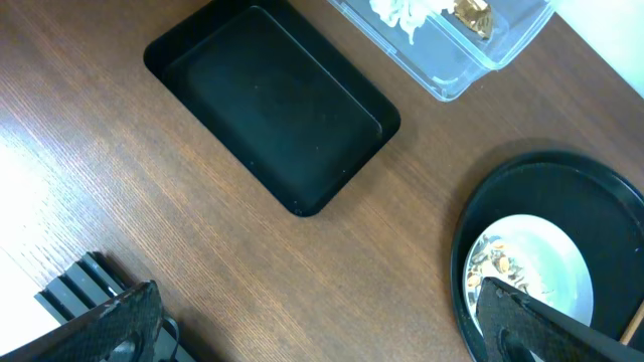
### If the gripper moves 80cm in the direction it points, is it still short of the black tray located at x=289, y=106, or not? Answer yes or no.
No

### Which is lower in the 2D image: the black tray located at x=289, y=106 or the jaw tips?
The jaw tips

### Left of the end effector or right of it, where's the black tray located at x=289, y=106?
left

